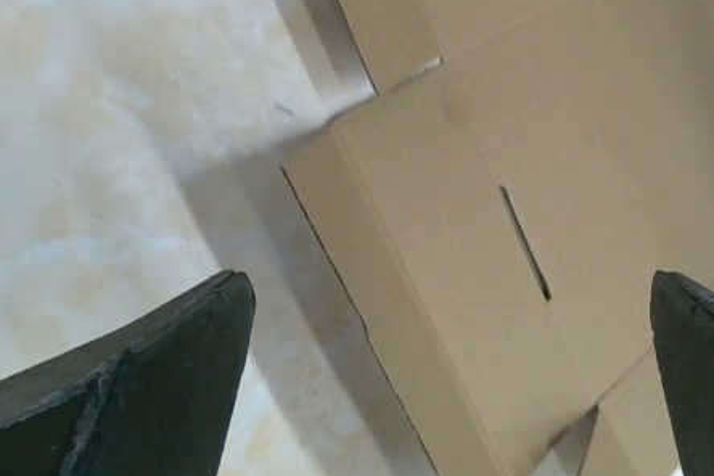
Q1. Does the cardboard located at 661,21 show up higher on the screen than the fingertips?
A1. yes

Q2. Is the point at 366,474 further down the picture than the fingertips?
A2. yes

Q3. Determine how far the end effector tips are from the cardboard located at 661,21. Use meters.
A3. around 0.296 meters

